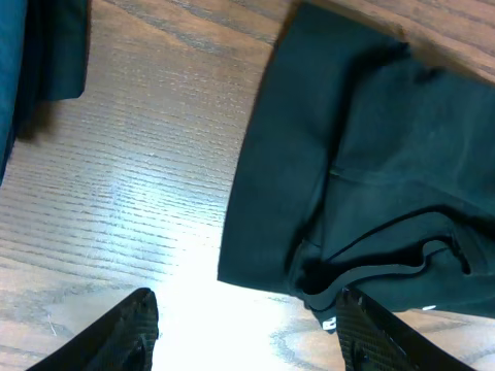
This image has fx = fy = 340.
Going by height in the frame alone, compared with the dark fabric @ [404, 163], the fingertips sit lower.
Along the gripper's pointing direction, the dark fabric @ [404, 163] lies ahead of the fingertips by 15.9 cm.
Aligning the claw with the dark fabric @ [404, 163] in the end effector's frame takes 11.7 cm right and 2.1 cm down.
